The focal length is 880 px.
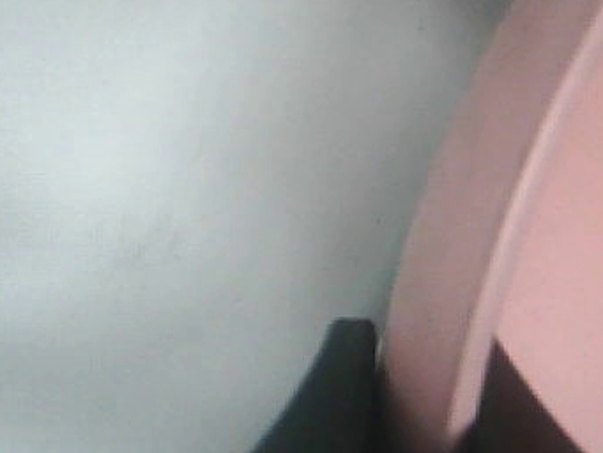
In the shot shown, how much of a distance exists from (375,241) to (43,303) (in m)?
0.08

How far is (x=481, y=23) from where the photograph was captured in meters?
0.22

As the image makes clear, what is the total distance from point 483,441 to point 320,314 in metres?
0.13

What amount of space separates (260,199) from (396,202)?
3.9cm

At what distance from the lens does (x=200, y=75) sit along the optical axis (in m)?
0.18

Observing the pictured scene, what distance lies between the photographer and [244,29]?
0.610 ft

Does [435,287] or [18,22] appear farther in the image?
[18,22]

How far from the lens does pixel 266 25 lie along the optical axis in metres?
0.19

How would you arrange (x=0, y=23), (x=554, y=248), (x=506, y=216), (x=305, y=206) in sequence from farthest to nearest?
(x=305, y=206)
(x=0, y=23)
(x=554, y=248)
(x=506, y=216)

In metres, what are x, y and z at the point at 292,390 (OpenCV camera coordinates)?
(-0.002, 0.039, 0.220)

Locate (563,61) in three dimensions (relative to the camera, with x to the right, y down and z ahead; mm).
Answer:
(26, -17, 86)

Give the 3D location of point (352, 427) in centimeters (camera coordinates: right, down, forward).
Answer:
(0.5, 2.0, 8.9)

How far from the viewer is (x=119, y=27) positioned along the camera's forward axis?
0.566ft

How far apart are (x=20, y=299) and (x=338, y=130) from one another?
7.6 cm

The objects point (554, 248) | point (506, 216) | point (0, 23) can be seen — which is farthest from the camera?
point (0, 23)

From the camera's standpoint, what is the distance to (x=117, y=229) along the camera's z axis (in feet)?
0.60

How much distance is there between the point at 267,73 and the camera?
192mm

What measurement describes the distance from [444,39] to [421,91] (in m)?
0.01

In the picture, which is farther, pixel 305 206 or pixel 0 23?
pixel 305 206

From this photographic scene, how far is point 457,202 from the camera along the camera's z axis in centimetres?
9.5

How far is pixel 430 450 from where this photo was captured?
0.09m

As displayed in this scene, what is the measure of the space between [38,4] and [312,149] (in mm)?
67

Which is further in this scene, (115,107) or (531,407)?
(115,107)
